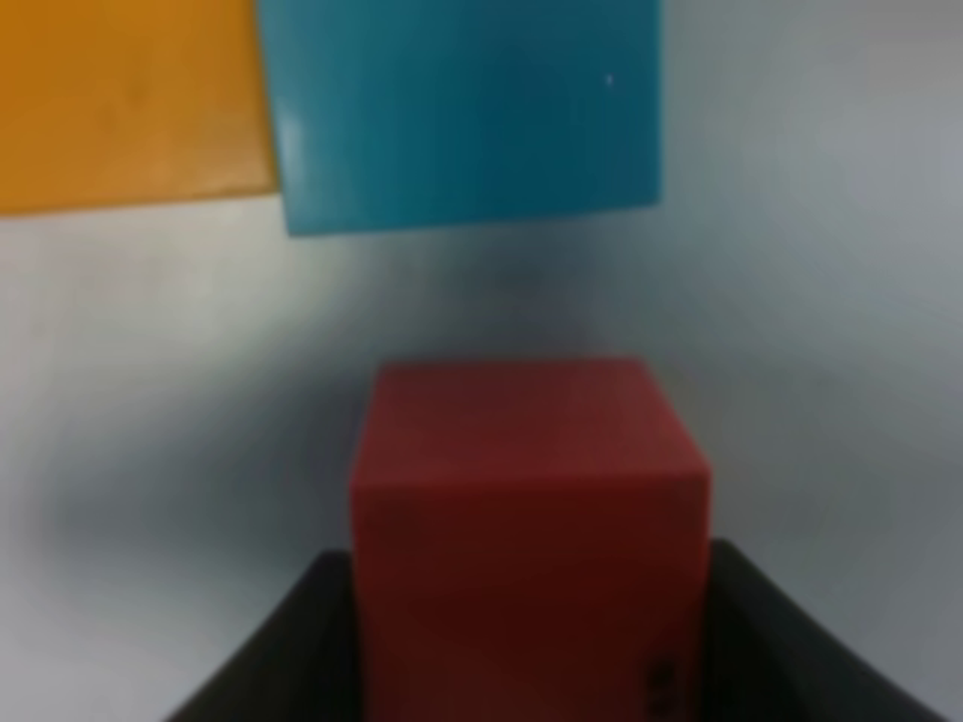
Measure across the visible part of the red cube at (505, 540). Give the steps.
True size ≈ 4.0 cm
Edge pixels: (354, 540), (707, 540)
Apparent size = 707 - 354 = 353 px
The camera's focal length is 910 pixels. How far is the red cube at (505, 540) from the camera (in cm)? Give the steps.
Distance from the camera = focal length * true size / apparent size = 910 * 4.0 / 353 = 10.3 cm
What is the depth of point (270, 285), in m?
0.13
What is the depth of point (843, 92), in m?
0.13
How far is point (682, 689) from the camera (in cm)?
11.0
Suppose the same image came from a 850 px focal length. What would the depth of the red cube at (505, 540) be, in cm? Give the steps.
Distance from the camera = focal length * true size / apparent size = 850 * 4.0 / 353 = 9.6 cm
